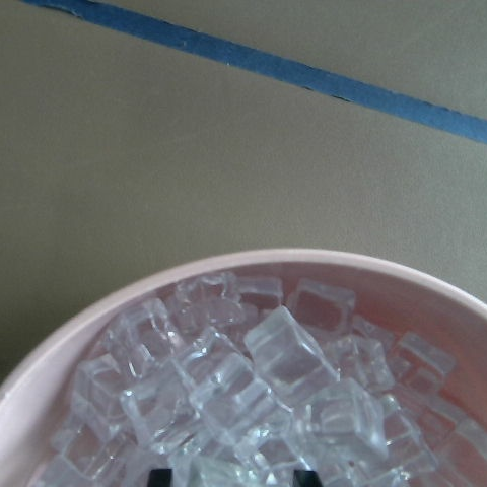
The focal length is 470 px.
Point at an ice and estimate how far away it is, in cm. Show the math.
Pixel: (287, 355)
Edge pixels: (259, 323), (315, 390)
Apparent size = √((315 − 259)² + (390 − 323)²) = 87 px
Real size ≈ 2.9 cm
Depth = focal length × real size / apparent size = 470 × 2.9 / 87 = 15.7 cm
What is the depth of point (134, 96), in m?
0.217
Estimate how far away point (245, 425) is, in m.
0.157
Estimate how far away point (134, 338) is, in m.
0.173
